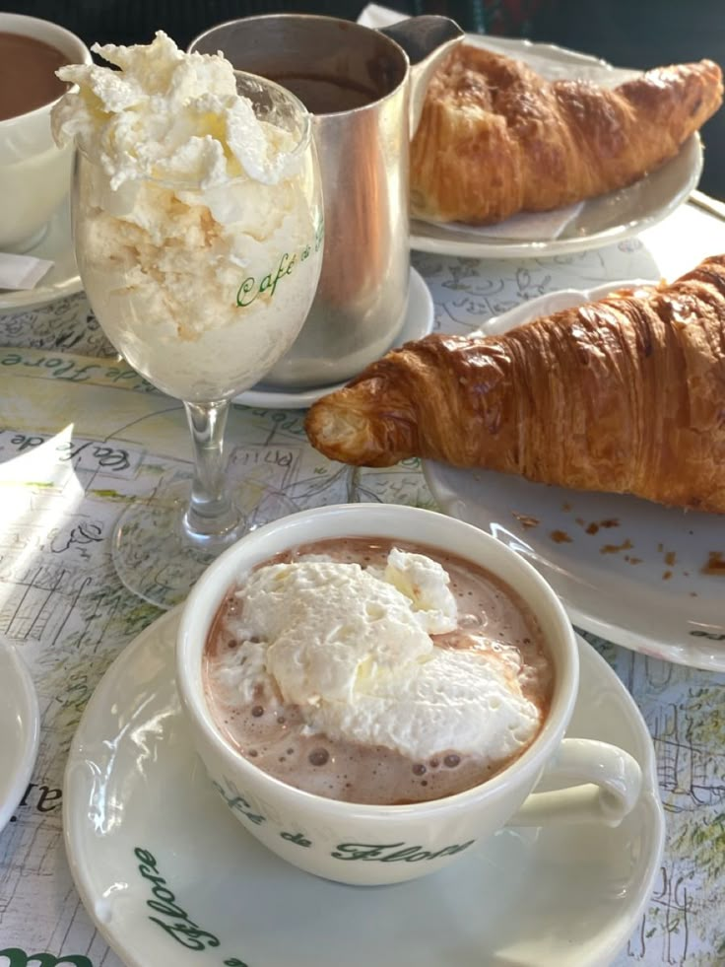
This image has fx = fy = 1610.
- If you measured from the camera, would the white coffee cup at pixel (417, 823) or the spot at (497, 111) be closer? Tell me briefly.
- The white coffee cup at pixel (417, 823) is in front.
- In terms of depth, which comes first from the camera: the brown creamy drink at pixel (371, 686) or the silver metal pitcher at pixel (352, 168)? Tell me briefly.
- I'd say the brown creamy drink.
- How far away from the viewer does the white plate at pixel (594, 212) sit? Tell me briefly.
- It's 65.6 cm away.
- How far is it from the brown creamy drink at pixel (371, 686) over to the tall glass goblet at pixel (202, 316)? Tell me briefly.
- Approximately 12.1 cm.
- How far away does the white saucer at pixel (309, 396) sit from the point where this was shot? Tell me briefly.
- It's roughly 54.1 cm from the lens.
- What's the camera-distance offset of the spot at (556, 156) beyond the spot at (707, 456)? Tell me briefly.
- The spot at (556, 156) is 14.7 cm farther back.
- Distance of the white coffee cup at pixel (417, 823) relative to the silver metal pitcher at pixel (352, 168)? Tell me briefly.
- My estimate is 23.2 cm.
